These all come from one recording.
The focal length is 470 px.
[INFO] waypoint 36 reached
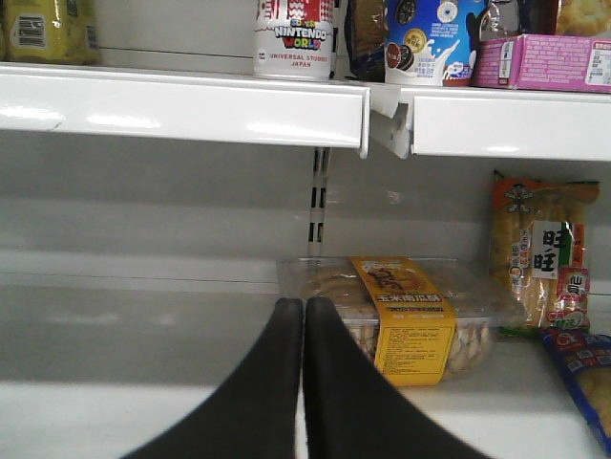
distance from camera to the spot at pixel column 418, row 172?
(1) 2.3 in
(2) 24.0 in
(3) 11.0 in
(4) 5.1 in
2

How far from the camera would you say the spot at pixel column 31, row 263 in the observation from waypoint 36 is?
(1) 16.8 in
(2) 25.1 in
2

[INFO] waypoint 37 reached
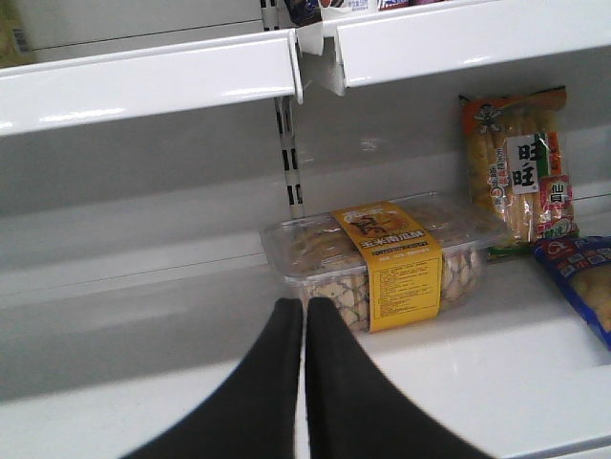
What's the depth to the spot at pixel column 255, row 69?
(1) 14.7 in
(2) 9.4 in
2

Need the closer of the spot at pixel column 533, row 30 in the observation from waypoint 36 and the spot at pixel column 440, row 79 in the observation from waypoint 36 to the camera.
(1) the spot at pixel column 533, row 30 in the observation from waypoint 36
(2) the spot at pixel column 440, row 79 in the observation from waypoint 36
2

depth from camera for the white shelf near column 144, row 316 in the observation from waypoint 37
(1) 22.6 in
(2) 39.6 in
1

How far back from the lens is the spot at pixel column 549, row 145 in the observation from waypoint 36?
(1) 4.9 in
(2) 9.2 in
2

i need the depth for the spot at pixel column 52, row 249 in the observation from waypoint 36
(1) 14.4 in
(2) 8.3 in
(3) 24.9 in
3

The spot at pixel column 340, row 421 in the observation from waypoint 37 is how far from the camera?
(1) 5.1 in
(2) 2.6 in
2

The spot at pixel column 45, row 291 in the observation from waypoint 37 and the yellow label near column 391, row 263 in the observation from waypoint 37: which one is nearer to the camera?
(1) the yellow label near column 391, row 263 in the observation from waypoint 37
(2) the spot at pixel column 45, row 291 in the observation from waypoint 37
1

